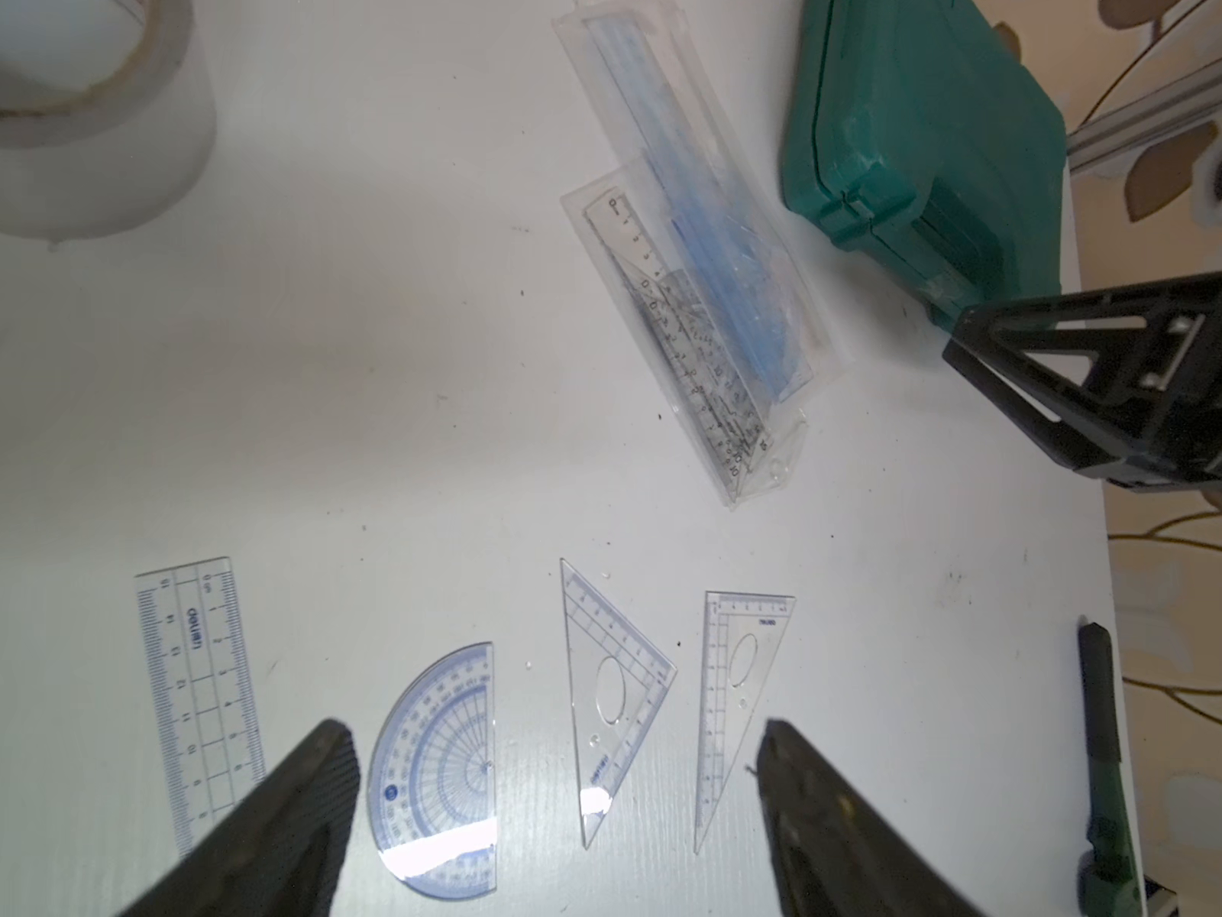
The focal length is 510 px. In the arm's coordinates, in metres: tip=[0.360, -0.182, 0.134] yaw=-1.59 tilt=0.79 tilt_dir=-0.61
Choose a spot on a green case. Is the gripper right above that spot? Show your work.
Green case: pixel (928, 141)
Going straight down, the gripper lands at: (404, 641)
Gap right in the image ≈ 0.279 m
Gap up in the image ≈ 0.256 m
Image right, in the arm's axes = (cos(yaw), sin(yaw)) = (cos(-1.59), sin(-1.59)) = (-0.019, -1.000)
Image up, in the arm's axes = (-sin(yaw), cos(yaw)) = (1.000, -0.019)
Move = gap right × image right + gap up × image up = 0.279 × (-0.019, -1.000) + 0.256 × (1.000, -0.019) = (0.251, -0.284) m
Goal = tip + move = (0.360, -0.182) + (0.251, -0.284) = (0.611, -0.466) m
Length of the move = √(0.251² + (-0.284)²) = 0.379 m
Lined up (within 0.02 m)? 0.379 ≥ 0.02, so no
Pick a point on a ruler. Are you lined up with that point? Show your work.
Ruler: pixel (185, 597)
Going straight down, the gripper lands at: (404, 641)
Gap right in the image ≈ -0.072 m
Gap up in the image ≈ 0.019 m
Image right, in the arm's axes = (cos(yaw), sin(yaw)) = (cos(-1.59), sin(-1.59)) = (-0.019, -1.000)
Image up, in the arm's axes = (-sin(yaw), cos(yaw)) = (1.000, -0.019)
Move = gap right × image right + gap up × image up = -0.072 × (-0.019, -1.000) + 0.019 × (1.000, -0.019) = (0.020, 0.072) m
Goal = tip + move = (0.360, -0.182) + (0.020, 0.072) = (0.380, -0.110) m
Length of the move = √(0.020² + 0.072²) = 0.075 m
Lined up (within 0.02 m)? 0.075 ≥ 0.02, so no
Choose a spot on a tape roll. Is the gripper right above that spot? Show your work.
Tape roll: pixel (72, 163)
Going straight down, the gripper lands at: (404, 641)
Gap right in the image ≈ -0.103 m
Gap up in the image ≈ 0.130 m
Image right, in the arm's axes = (cos(yaw), sin(yaw)) = (cos(-1.59), sin(-1.59)) = (-0.019, -1.000)
Image up, in the arm's axes = (-sin(yaw), cos(yaw)) = (1.000, -0.019)
Move = gap right × image right + gap up × image up = -0.103 × (-0.019, -1.000) + 0.130 × (1.000, -0.019) = (0.132, 0.101) m
Goal = tip + move = (0.360, -0.182) + (0.132, 0.101) = (0.492, -0.081) m
Length of the move = √(0.132² + 0.101²) = 0.166 m
Lined up (within 0.02 m)? 0.166 ≥ 0.02, so no
